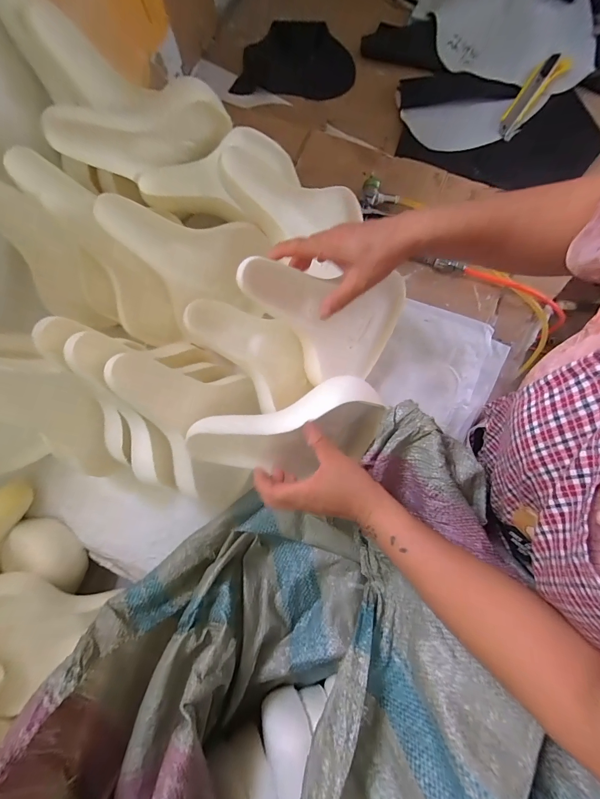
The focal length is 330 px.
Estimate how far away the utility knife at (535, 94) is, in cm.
61.4
